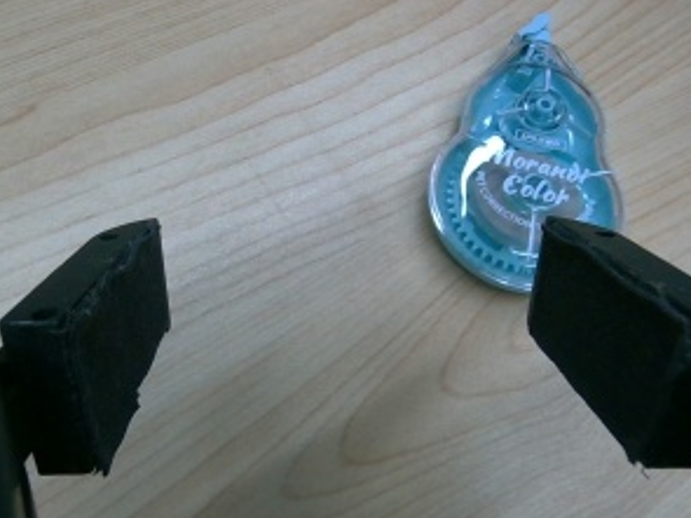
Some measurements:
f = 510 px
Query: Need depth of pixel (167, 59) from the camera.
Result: Around 15.7 cm.
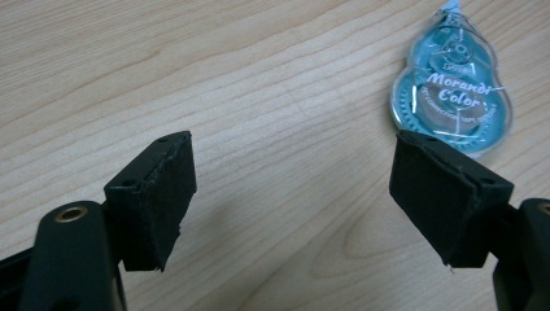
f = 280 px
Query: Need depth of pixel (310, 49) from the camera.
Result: Around 14.9 cm.
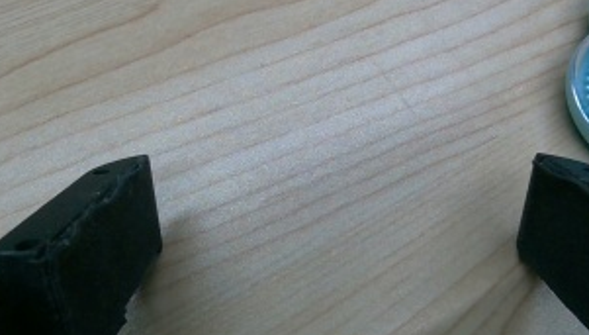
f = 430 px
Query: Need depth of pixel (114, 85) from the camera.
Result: Around 11.8 cm.
